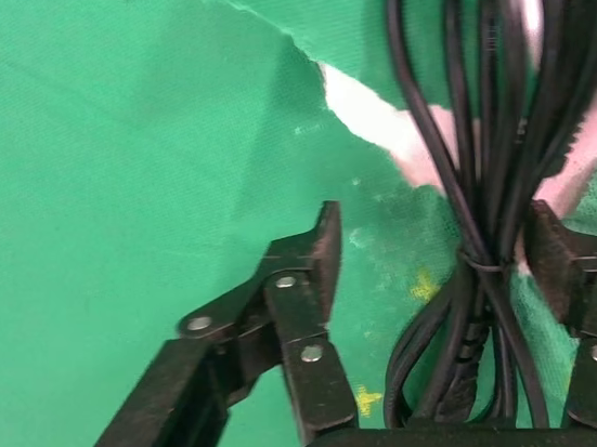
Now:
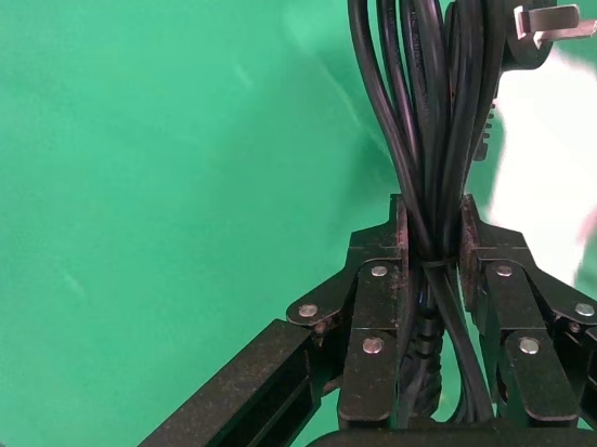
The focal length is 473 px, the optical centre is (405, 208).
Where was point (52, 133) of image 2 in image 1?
out of view
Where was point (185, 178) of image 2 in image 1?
[52, 91]
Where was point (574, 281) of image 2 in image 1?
hidden
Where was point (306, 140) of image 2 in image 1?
[201, 39]
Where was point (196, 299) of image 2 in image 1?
[84, 249]
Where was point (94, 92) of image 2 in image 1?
out of view
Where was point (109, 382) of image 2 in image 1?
out of view
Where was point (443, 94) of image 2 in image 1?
moved
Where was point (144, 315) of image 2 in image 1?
[25, 267]
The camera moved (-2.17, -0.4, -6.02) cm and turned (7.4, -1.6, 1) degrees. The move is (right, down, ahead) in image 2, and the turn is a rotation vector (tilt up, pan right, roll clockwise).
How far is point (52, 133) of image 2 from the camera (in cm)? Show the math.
Match in image 1: out of view, so can't triangulate
Depth by eye ≈ 29.5 cm
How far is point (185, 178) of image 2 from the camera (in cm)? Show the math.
Match in image 1: (52, 91)
Lens distortion: small
Corrected for the turn = (52, 91) rotated by (-7.4, 1.6, -1) degrees = (78, 162)
Shift in x = 78 − 185 = -107 px
Pixels from centre = 78 − 405 = -327 px
Depth = (focal length × move right − pixels from centre × move ahead) / shift = (473 × (-2.17) − (-327) × (-6.02)) / (-107) = (-1026.41 − 1968.54) / (-107) = -2994.95 / (-107) = 28.0 cm
